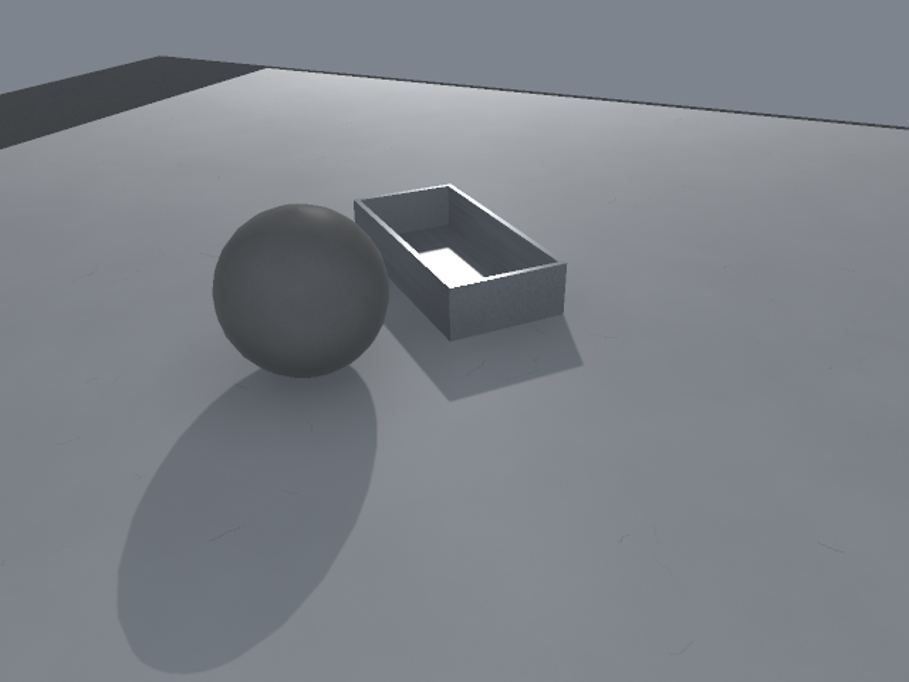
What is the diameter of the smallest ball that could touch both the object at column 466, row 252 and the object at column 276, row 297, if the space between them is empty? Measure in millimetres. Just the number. 26
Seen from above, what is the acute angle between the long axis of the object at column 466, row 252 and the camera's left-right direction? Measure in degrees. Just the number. 64
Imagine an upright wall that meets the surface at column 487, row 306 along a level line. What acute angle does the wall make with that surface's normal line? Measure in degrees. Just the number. 90
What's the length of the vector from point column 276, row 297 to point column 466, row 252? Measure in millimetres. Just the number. 160
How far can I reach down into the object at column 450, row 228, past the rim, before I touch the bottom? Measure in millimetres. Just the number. 23
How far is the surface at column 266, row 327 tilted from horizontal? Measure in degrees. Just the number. 88
